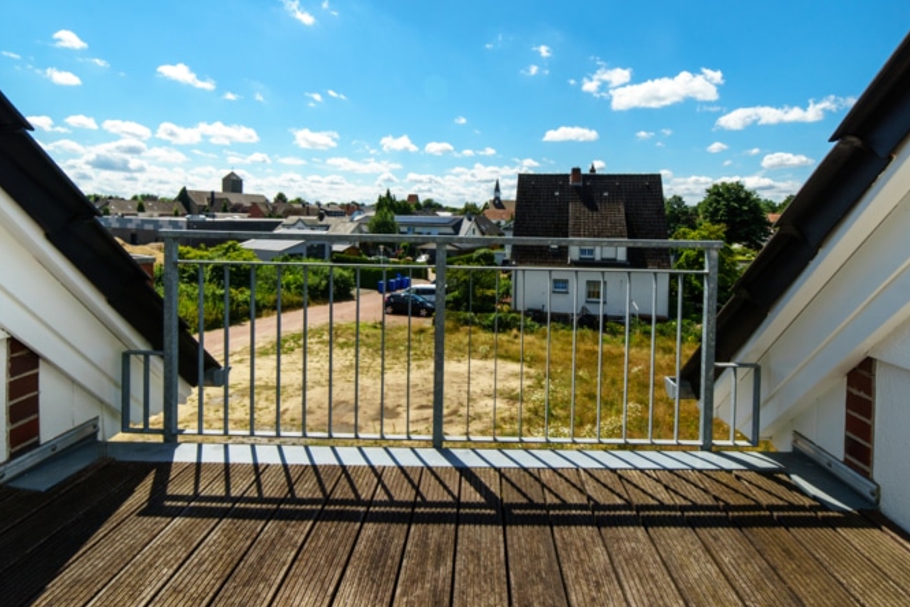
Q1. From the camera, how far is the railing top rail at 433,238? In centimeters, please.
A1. Close to 268.5 centimeters.

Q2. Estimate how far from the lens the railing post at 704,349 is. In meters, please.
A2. It's roughly 2.625 meters from the lens.

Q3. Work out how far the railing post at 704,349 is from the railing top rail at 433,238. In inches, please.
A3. Around 53.9 inches, point to point.

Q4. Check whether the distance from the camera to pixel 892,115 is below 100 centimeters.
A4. No

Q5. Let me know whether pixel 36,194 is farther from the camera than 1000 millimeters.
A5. Yes

